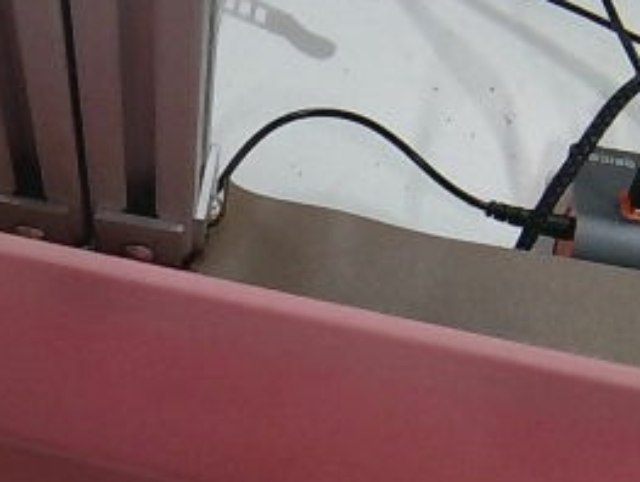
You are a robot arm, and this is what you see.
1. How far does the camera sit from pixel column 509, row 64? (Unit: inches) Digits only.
21.1
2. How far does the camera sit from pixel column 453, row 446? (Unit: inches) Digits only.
10.0
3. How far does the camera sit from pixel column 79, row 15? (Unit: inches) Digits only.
9.8
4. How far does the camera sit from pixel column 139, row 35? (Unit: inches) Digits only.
10.0
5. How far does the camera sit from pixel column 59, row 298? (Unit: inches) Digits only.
9.1
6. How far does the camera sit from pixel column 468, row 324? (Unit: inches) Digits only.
13.4
